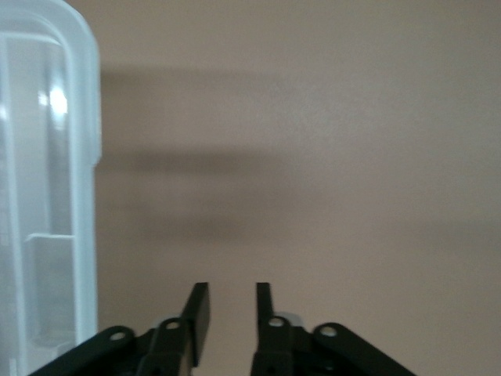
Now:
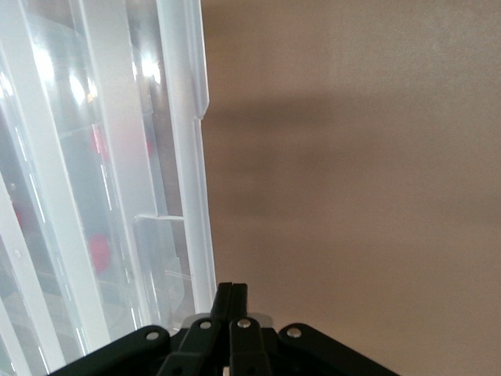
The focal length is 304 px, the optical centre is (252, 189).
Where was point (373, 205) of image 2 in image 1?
[137, 226]
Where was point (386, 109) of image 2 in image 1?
[141, 153]
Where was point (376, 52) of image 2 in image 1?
[131, 112]
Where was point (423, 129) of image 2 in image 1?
[167, 170]
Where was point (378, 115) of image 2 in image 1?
[136, 157]
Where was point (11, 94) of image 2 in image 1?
out of view
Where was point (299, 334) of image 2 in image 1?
on the gripper
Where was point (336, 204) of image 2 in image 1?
[110, 225]
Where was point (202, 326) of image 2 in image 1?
on the gripper
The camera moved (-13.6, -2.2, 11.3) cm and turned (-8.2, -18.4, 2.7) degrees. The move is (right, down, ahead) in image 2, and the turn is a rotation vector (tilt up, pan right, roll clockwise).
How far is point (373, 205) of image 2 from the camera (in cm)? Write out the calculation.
Same point in image 1: (137, 226)
Lens distortion: small
Corrected for the turn = (137, 226) rotated by (8.2, 18.4, -2.7) degrees = (241, 184)
Parallax in x = 241 - 373 = -132 px
Pixels from centre = 241 - 252 = -11 px
Depth = (focal length × move right - pixels from centre × move ahead) / parallax = (304 × (-13.6) - (-11) × 11.3) / (-132) = (-4134.4 - (-124.3)) / (-132) = -4010.1 / (-132) = 30.4 cm
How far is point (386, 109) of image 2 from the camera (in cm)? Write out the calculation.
Same point in image 1: (141, 153)
Lens distortion: small
Corrected for the turn = (141, 153) rotated by (8.2, 18.4, -2.7) degrees = (239, 114)
Parallax in x = 239 - 386 = -147 px
Pixels from centre = 239 - 252 = -13 px
Depth = (focal length × move right - pixels from centre × move ahead) / parallax = (304 × (-13.6) - (-13) × 11.3) / (-147) = (-4134.4 - (-146.9)) / (-147) = -3987.5 / (-147) = 27.1 cm
